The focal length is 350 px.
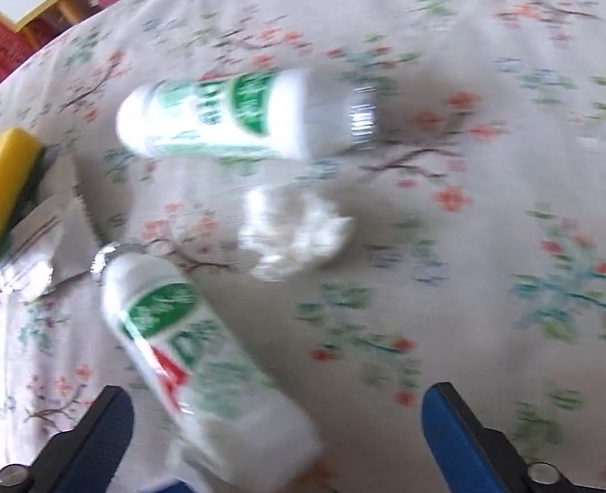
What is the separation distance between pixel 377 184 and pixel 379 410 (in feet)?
0.297

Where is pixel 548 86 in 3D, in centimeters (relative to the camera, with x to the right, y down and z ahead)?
(12.0, -7.9, 14.6)

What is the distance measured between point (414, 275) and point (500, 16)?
158 millimetres

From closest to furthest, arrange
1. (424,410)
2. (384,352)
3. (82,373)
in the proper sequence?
(424,410) < (384,352) < (82,373)

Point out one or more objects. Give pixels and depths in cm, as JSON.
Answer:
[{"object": "crumpled tissue", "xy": [294, 229], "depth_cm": 14.7}]

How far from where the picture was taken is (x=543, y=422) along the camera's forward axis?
10.9cm

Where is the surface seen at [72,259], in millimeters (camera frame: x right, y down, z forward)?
(-132, 6, 189)

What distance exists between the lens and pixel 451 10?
0.570 ft

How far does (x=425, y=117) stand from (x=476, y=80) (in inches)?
1.41

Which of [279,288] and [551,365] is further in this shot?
[279,288]

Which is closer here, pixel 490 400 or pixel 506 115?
pixel 490 400

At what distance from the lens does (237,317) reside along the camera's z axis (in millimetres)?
158

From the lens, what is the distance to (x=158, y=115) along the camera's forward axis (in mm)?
163

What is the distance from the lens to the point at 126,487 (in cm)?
14.6

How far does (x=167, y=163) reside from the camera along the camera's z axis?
0.650 feet

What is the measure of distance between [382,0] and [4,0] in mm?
805

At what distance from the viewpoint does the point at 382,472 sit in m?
0.121

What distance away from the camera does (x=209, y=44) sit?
219 millimetres
